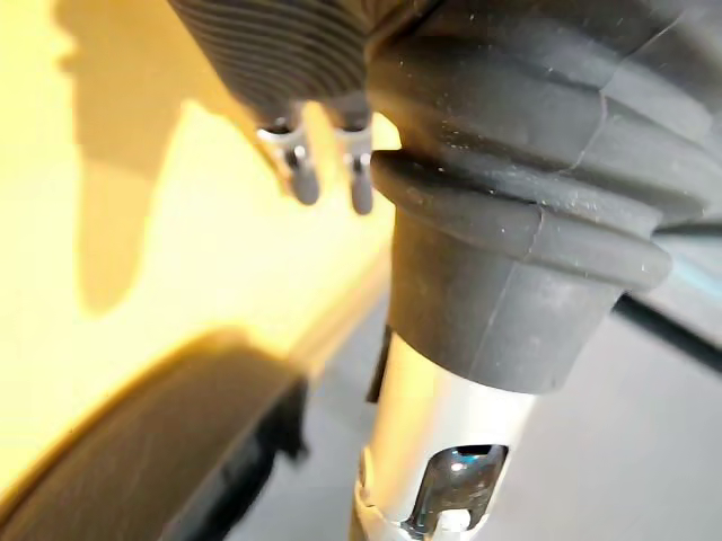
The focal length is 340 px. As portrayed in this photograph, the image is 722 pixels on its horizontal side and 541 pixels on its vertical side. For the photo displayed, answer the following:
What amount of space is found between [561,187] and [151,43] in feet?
0.368

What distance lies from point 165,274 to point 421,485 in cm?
11.5

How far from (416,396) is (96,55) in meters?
0.115

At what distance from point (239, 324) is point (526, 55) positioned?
0.165m

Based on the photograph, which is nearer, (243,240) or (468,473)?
(468,473)

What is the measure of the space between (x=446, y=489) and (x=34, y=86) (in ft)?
0.445

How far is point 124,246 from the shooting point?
11.3cm

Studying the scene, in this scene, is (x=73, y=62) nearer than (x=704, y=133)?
No

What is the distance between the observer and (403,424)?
0.077m

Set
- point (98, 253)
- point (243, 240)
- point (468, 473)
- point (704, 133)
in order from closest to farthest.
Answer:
point (704, 133) → point (468, 473) → point (98, 253) → point (243, 240)

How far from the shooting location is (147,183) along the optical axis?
0.361 feet

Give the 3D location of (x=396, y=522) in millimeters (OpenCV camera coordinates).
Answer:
(6, 63, 88)

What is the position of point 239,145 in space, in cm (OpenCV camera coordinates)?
(-5.0, -5.2, 13.0)

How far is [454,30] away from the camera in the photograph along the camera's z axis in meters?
0.050

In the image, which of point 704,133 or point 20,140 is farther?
point 20,140

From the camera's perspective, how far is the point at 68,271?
0.338 feet

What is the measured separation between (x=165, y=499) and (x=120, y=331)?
0.223 ft

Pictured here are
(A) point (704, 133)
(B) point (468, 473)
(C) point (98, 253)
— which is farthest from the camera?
(C) point (98, 253)

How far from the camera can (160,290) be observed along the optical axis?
131 mm

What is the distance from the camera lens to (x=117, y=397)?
0.137m

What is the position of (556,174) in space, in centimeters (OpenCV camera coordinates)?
(2.7, -1.6, 5.0)

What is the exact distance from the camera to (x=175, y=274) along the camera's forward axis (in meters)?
0.134

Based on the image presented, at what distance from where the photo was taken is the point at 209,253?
14.2 cm
